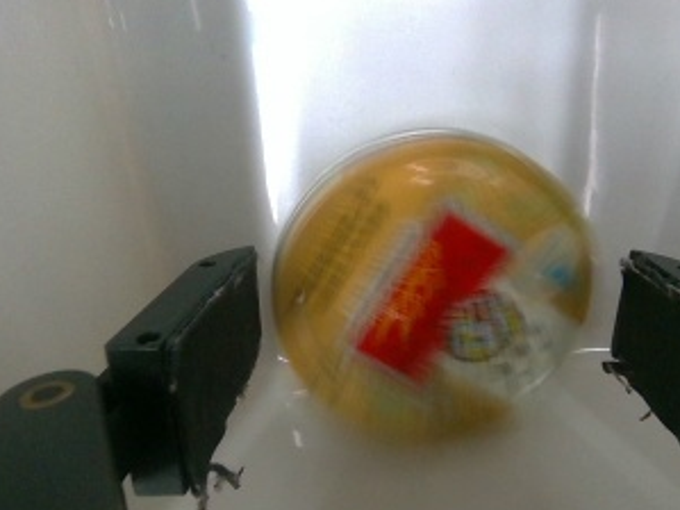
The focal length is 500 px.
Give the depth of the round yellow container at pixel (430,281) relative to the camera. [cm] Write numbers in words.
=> Eight centimetres
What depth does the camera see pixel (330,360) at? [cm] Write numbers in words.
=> Nine centimetres
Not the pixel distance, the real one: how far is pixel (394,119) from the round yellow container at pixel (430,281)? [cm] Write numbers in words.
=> Six centimetres
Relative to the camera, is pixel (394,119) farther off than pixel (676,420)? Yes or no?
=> Yes
